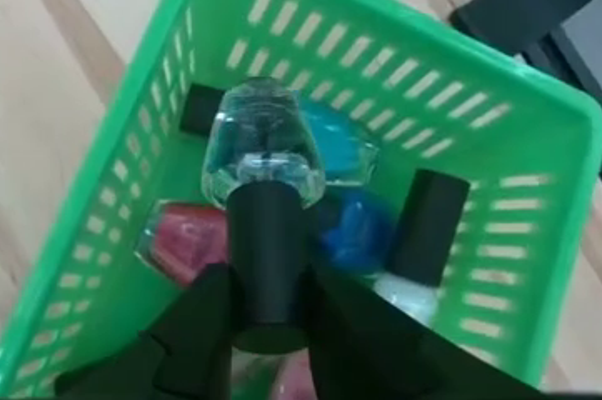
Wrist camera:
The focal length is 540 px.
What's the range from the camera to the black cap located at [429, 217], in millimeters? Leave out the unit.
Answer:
150
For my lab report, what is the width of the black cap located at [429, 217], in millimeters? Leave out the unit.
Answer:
16
